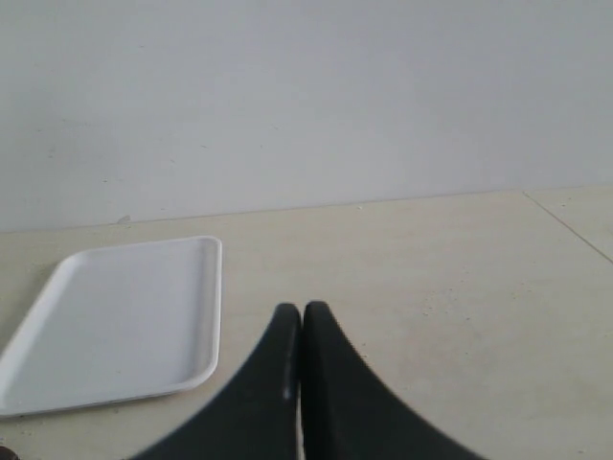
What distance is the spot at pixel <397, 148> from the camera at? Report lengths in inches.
It's about 26 inches away.
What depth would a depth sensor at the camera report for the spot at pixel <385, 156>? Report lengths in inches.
About 26 inches.
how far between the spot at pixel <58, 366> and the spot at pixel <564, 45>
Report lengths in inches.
About 27 inches apart.
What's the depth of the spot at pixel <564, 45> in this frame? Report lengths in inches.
Depth: 24 inches.
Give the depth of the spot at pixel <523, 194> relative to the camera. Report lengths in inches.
Somewhere near 27 inches.
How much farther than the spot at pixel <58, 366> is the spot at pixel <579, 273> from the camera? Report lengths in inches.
Looks like 3 inches.
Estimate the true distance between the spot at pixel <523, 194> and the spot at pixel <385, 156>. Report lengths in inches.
Approximately 8 inches.
